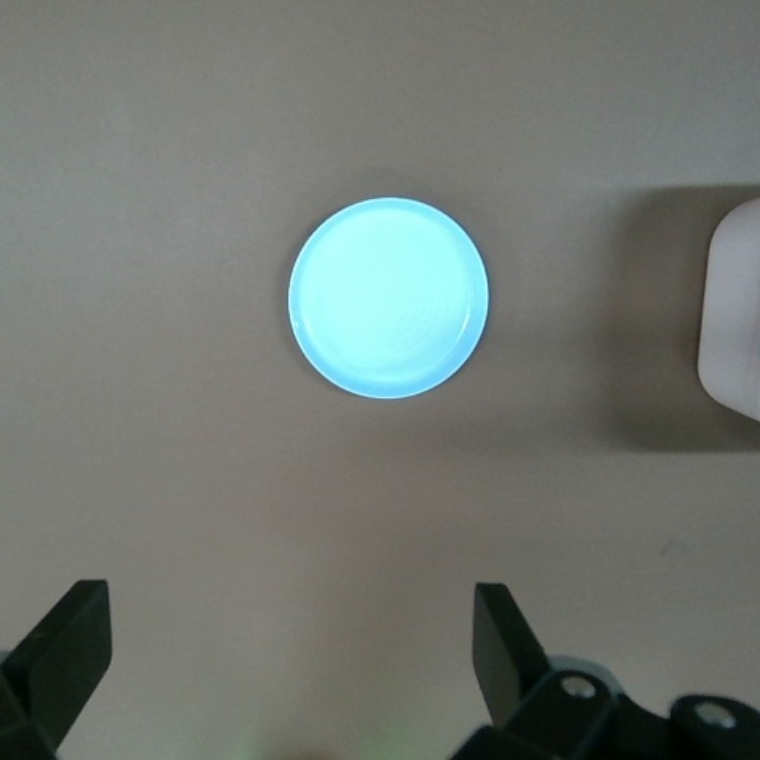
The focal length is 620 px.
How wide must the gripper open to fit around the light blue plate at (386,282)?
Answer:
18.5 centimeters
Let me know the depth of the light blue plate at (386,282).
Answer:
58.5 centimeters
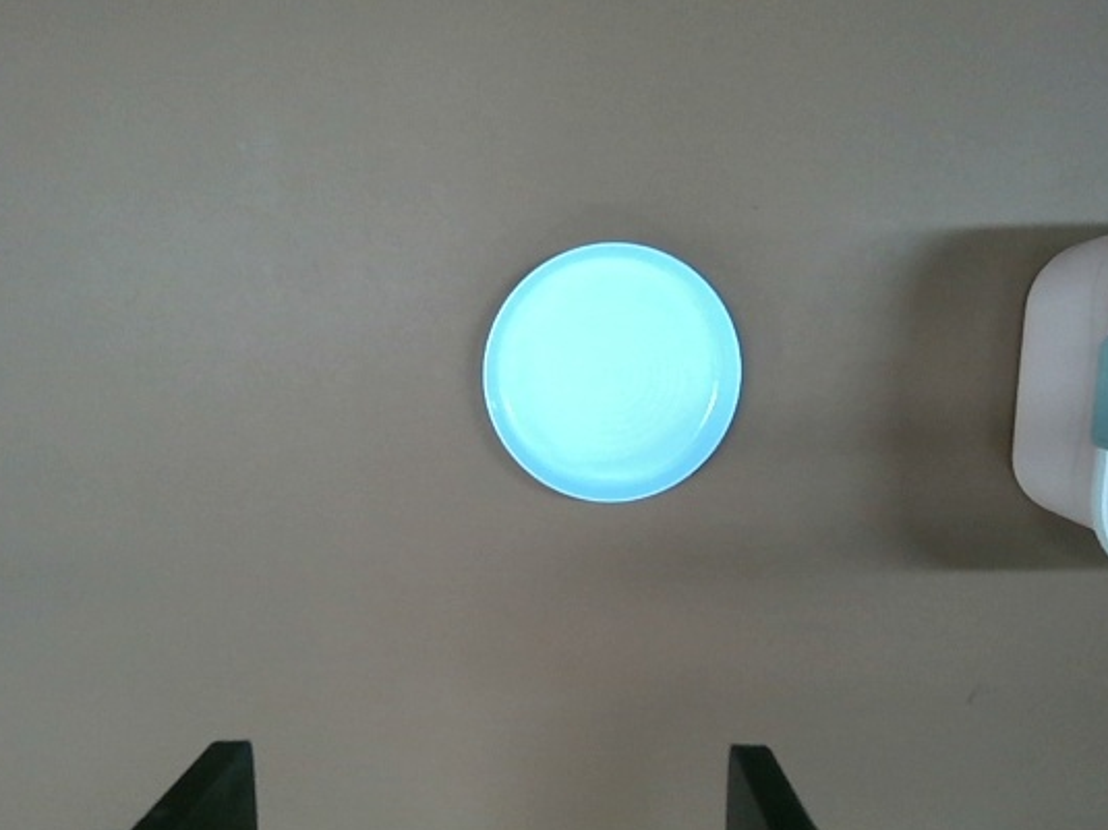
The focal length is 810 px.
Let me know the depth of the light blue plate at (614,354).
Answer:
58.9 centimeters
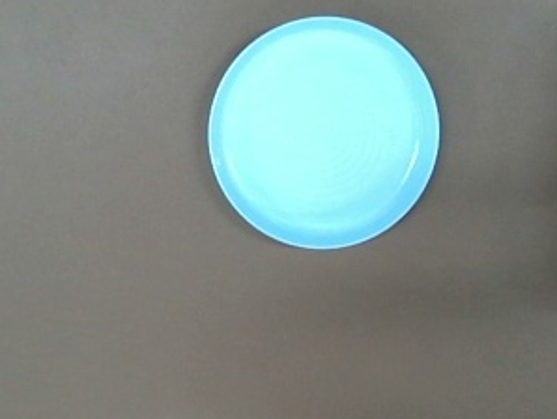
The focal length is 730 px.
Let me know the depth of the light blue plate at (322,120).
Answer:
59.4 centimeters
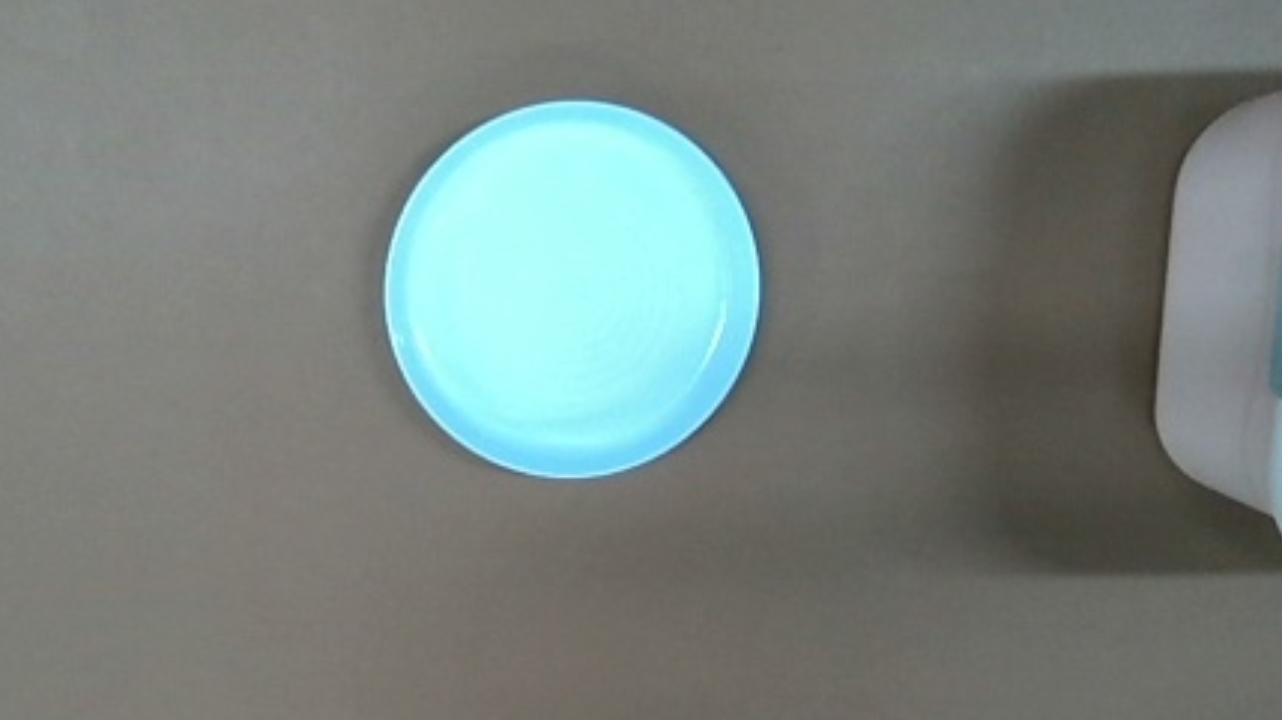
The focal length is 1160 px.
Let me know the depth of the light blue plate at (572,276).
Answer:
58.5 centimeters
